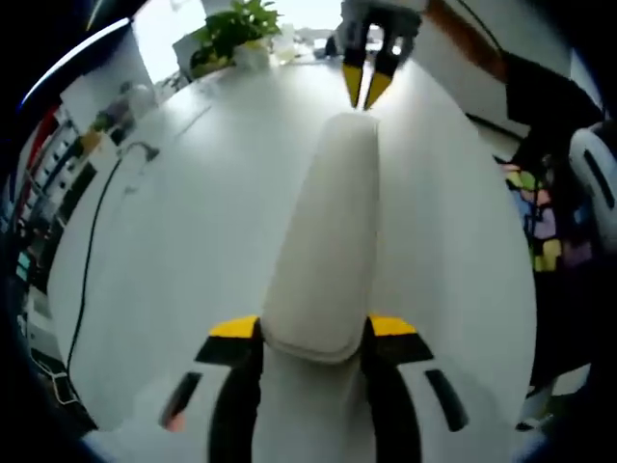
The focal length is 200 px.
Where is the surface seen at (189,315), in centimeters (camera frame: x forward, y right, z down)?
(13.1, -10.3, 7.2)

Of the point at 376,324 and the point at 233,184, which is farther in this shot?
the point at 233,184

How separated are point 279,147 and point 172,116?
1.733 feet

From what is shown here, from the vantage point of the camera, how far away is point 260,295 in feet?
0.452

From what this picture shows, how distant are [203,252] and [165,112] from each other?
75.8cm

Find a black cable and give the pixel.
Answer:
(89, 251)

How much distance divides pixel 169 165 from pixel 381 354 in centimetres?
36.8

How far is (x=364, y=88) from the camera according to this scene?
1.086 feet

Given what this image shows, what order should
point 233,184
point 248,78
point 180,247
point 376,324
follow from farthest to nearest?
point 248,78 → point 233,184 → point 180,247 → point 376,324

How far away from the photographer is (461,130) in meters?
0.231

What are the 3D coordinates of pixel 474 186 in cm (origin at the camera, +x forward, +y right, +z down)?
(16.9, 17.8, -4.6)

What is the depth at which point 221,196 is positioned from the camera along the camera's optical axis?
0.198 metres

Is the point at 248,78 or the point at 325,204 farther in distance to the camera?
the point at 248,78

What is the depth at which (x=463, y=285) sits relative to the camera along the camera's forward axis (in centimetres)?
12.1

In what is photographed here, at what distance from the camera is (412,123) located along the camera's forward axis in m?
0.240

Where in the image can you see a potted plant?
(229, 34)

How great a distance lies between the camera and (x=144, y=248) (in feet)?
0.575

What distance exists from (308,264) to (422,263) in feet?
0.300

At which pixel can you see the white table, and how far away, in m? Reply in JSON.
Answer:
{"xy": [193, 241], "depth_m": 0.171}

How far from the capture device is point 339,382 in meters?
0.100
